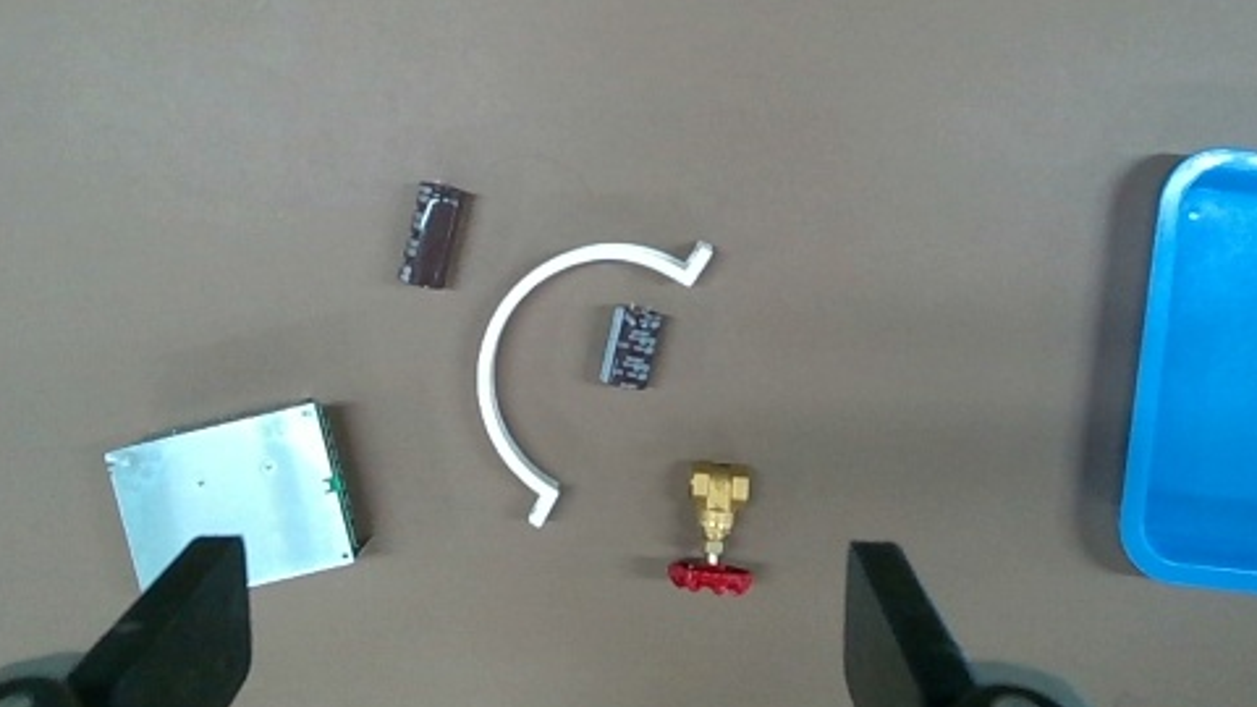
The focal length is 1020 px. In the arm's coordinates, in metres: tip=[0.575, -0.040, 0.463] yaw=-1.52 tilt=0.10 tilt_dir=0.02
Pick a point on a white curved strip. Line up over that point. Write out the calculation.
White curved strip: at (682, 268)
Going straight down, the gripper lands at: (594, 324)
Gap right in the picture ~ 0.054 m
Gap up in the picture ~ 0.035 m
Picture right, in the arm's axes = (cos(yaw), sin(yaw)) = (cos(-1.52), sin(-1.52)) = (0.051, -0.999)
Picture up, in the arm's axes = (-sin(yaw), cos(yaw)) = (0.999, 0.051)
Move = gap right * picture right + gap up * picture up = 0.054 * (0.051, -0.999) + 0.035 * (0.999, 0.051) = (0.038, -0.052) m
New position = tip + move = (0.575, -0.040) + (0.038, -0.052) = (0.613, -0.092) m
Length of the move = sqrt(0.038**2 + (-0.052)**2) = 0.064 m
Already lined up (within 0.02 m)? 0.064 >= 0.02, so no
